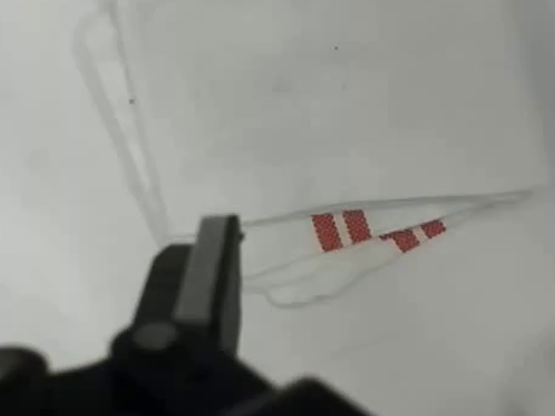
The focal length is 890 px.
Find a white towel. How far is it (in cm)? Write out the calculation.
Pixel: (318, 30)
Opposite edges: (133, 96), (513, 23)
Size in pixels = √((513 - 133)² + (96 - 23)²) = 387 px
True size ≈ 17.1 cm
Distance = focal length × true size / size in pixels = 890 × 17.1 / 387 = 39.3 cm
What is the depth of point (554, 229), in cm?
42.0
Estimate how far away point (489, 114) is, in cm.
39.0
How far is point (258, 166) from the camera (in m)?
0.403
